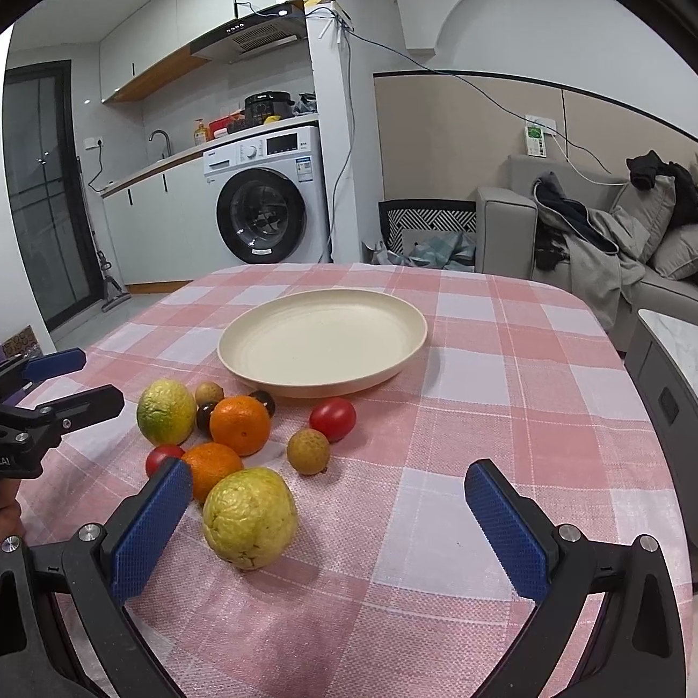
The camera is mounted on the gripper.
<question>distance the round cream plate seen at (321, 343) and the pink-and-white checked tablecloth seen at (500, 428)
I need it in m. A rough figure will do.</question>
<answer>0.19 metres</answer>
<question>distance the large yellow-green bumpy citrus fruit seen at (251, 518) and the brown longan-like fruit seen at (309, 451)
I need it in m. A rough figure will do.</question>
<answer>0.06 metres</answer>
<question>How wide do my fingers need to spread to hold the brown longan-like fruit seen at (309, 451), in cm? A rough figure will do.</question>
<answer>3 centimetres</answer>
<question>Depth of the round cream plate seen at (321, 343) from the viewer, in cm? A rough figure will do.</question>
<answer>32 centimetres</answer>
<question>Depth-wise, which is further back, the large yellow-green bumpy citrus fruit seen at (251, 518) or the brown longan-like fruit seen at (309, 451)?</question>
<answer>the brown longan-like fruit</answer>
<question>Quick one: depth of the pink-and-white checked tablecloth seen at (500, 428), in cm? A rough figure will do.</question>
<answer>21 centimetres</answer>
